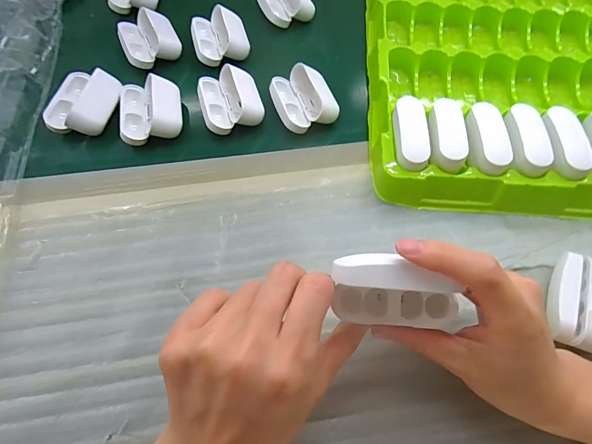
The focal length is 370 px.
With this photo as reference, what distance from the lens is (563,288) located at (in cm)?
23.3

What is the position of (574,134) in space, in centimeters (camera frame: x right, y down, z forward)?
(21.6, -6.8, 26.6)

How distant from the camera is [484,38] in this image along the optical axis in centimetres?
38.9

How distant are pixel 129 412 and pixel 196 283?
0.09 m

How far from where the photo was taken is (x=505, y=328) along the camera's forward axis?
0.548 ft

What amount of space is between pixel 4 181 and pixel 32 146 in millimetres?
42

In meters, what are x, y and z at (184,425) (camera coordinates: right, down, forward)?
(-0.050, 0.092, 0.173)

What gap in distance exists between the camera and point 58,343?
26.2 centimetres

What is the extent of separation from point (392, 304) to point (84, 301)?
0.22m

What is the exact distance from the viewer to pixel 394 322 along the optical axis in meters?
0.19

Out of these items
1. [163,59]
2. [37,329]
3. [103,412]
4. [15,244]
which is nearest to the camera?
[103,412]

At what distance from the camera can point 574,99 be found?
33.4 cm

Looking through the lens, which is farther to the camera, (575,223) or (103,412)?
(575,223)

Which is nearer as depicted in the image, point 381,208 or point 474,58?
point 381,208

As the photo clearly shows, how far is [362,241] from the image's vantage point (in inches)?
11.04

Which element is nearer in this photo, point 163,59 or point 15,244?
point 15,244

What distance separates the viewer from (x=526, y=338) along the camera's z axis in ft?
0.54

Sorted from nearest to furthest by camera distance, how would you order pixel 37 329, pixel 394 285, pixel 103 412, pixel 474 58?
pixel 394 285
pixel 103 412
pixel 37 329
pixel 474 58

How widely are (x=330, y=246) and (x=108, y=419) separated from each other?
0.591 ft

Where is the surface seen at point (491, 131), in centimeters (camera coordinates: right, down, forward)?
(15.3, -7.1, 27.3)

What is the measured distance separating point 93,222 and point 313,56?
0.890 ft

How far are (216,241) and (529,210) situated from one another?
0.813ft

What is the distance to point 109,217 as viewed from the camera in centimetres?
30.8
